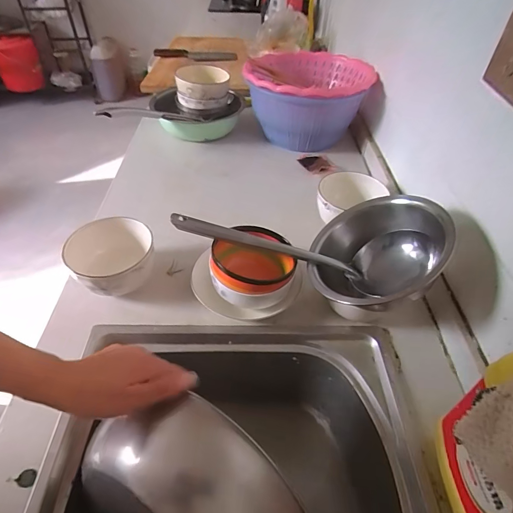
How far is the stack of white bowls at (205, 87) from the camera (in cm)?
90.3
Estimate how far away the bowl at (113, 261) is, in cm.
56.5
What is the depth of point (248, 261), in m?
0.508
